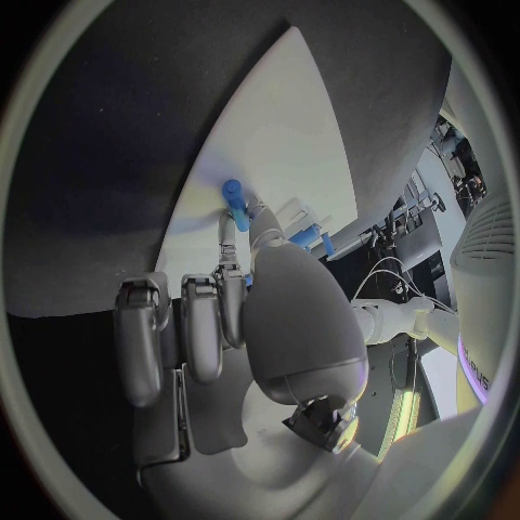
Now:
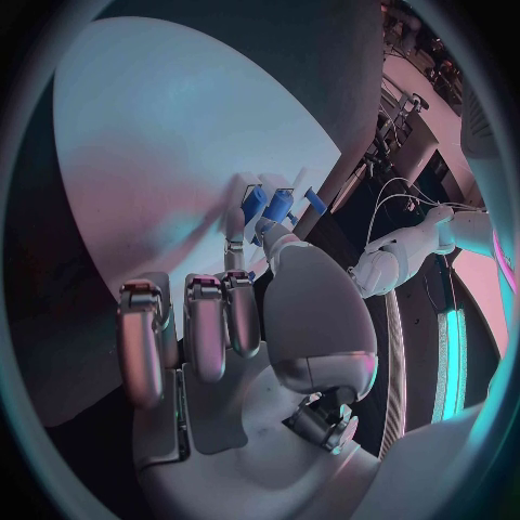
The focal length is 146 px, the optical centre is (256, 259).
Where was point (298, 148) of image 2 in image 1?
[335, 200]
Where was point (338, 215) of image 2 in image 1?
[334, 264]
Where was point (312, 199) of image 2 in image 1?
[325, 240]
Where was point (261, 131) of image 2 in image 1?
[323, 180]
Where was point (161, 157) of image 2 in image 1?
[272, 161]
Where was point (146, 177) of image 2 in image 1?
[257, 165]
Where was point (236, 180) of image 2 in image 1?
[294, 201]
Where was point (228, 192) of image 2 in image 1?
[285, 205]
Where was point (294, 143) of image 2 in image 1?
[334, 196]
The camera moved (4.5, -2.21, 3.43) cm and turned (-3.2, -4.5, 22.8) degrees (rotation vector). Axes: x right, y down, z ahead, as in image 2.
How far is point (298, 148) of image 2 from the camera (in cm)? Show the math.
In image 1: (335, 200)
Lens distortion: too large to triangulate
Depth ~ 14.4 cm
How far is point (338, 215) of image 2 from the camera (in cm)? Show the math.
In image 1: (334, 264)
Lens distortion: too large to triangulate
Depth ~ 244.6 cm
